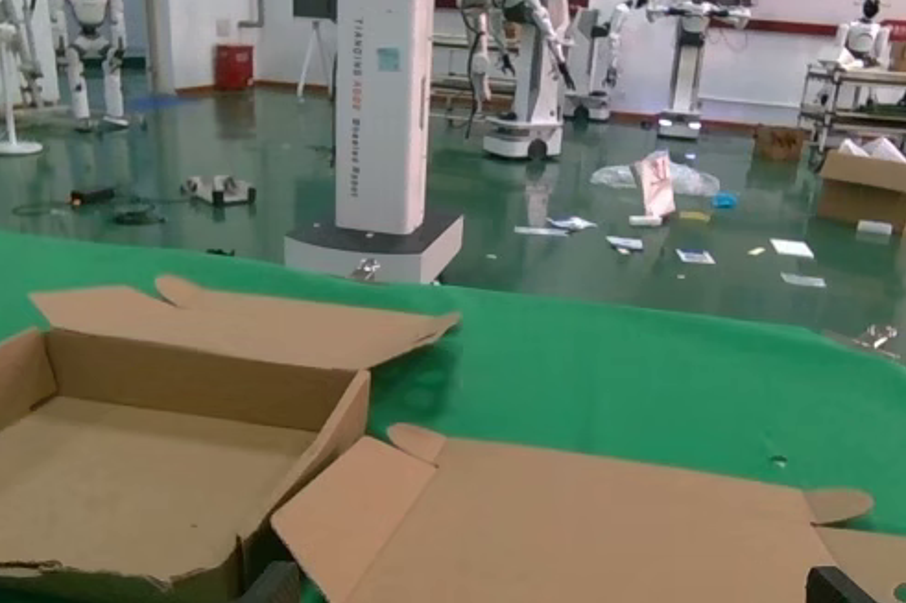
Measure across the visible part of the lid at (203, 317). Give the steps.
Actual size ≈ 30.7 cm
Edges: (32, 295), (420, 345)
Size in pixels = √((420 - 32)² + (345 - 295)²) = 391 px
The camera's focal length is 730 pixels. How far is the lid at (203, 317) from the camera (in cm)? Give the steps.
Distance = focal length × actual size / size in pixels = 730 × 30.7 / 391 = 57.3 cm
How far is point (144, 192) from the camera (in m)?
4.198
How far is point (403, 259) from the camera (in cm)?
249.9
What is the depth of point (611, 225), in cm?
409.0
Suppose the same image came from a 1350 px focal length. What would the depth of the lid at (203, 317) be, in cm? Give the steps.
Distance = focal length × actual size / size in pixels = 1350 × 30.7 / 391 = 106.0 cm
